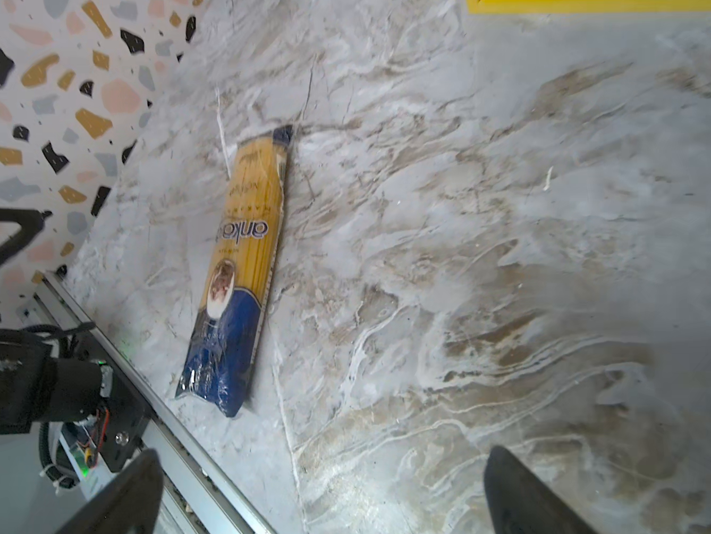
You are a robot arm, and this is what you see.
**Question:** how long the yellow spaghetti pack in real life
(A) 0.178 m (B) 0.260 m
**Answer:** B

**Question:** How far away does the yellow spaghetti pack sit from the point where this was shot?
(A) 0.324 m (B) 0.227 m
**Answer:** A

